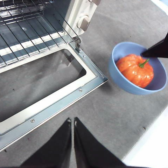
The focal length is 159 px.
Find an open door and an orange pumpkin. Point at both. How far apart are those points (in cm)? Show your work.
Open door: at (46, 101), depth ≈ 30.9 cm
Orange pumpkin: at (135, 70), depth ≈ 35.8 cm
Difference across the image ≈ 20.3 cm
Depth difference = 35.8 − 30.9 = 4.9 cm
Straight-line distance = √(difference across the image² + depth difference²) = √(20.3² + 4.9²) = 20.9 cm
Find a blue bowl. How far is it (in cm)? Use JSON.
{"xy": [159, 82], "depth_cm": 36.4}
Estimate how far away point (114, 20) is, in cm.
61.3
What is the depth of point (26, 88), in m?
0.351
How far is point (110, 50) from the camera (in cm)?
51.2
